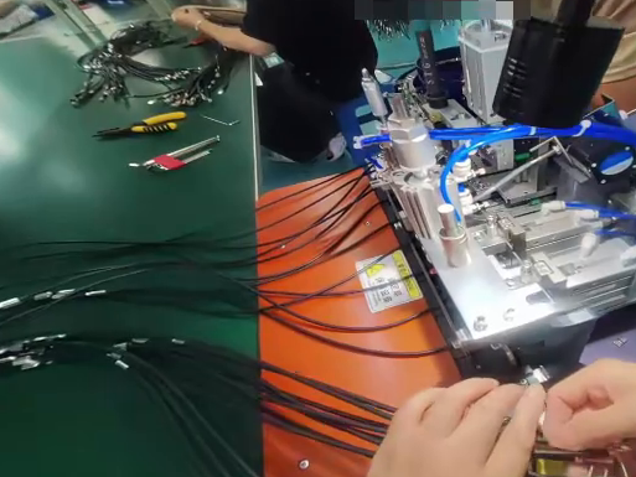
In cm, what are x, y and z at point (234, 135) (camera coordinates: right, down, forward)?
(-13.7, -25.2, 80.8)

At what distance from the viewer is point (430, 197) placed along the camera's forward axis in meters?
0.261

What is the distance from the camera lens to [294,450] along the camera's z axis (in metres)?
0.305

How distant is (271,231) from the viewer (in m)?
0.516

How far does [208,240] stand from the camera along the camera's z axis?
0.543 meters

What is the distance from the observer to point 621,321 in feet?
1.202

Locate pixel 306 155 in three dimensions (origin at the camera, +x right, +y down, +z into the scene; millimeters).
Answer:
(-39, -531, 2011)

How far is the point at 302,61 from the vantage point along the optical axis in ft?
4.575

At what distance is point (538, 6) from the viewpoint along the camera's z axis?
498mm

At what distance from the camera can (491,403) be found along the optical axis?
205 millimetres

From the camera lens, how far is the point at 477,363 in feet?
0.964
